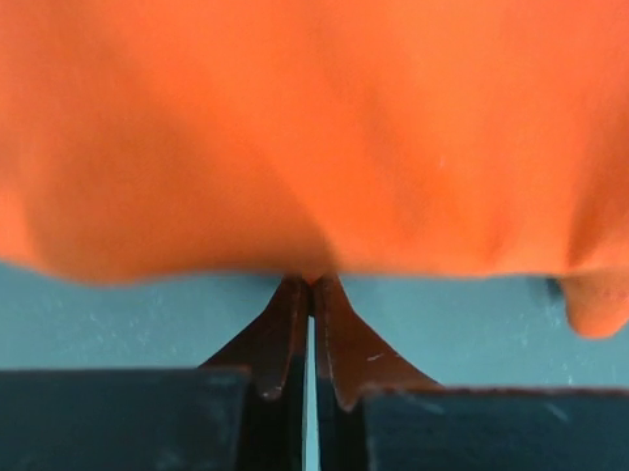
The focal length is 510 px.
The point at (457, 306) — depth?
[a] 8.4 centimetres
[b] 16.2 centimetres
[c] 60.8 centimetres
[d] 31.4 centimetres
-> [b]
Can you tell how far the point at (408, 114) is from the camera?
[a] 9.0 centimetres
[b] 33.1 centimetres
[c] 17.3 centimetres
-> [a]
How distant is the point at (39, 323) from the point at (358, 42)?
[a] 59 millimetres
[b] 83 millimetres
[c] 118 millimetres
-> [c]
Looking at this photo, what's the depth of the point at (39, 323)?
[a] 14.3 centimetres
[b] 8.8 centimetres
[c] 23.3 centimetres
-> [a]
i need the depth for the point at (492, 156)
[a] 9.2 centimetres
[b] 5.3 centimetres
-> [a]
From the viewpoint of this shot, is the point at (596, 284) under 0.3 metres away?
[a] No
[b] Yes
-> [b]
